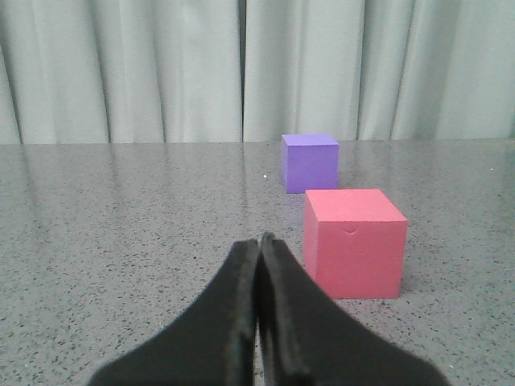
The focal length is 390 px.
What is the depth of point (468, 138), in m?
0.735
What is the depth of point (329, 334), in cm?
6.9
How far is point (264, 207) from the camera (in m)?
0.434
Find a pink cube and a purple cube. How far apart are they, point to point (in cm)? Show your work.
Pink cube: pixel (355, 228), depth: about 26.0 cm
Purple cube: pixel (310, 154), depth: about 45.8 cm
Offset in the image plane: about 5.9 cm
Depth offset = 45.8 - 26.0 = 19.8 cm
Distance = sqrt(offset in the image plane^2 + depth offset^2) = sqrt(5.9^2 + 19.8^2) = 20.7 cm
